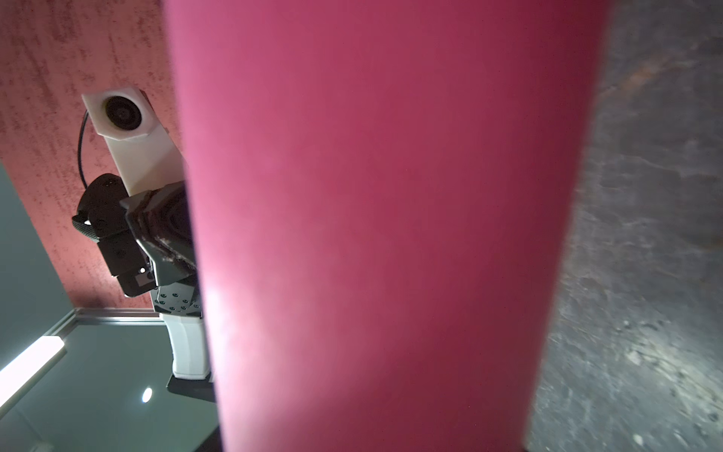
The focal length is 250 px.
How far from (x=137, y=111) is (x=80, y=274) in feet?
2.720

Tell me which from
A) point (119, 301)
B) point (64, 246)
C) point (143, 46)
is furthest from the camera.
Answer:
point (119, 301)

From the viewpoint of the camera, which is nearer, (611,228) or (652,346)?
(652,346)

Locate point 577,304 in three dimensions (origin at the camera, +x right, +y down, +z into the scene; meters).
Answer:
(0.168, 0.059, 0.192)

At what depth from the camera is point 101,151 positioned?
581 millimetres

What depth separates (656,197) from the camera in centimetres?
14.9

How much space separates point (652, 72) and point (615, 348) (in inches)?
6.40

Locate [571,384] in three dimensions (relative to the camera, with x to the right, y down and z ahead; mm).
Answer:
(164, 116, 194)

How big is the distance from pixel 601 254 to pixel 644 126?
7.9 centimetres

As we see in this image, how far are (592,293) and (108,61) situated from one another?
829 millimetres

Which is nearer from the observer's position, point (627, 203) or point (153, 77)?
point (627, 203)

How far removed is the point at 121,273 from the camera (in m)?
0.198

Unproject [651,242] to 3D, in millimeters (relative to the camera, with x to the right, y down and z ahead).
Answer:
(175, 12, 150)

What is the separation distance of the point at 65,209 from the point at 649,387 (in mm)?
1026

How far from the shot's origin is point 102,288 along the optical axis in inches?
28.99

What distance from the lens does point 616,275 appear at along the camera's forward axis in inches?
6.58

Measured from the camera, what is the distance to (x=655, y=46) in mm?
152

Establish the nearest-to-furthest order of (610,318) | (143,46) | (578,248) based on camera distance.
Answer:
(610,318)
(578,248)
(143,46)

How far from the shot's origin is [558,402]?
20.4 centimetres

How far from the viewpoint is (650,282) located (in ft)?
0.492

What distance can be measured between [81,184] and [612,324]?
95.2cm

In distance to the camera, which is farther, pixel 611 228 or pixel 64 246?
pixel 64 246

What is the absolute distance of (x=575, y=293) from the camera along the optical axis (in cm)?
19.4
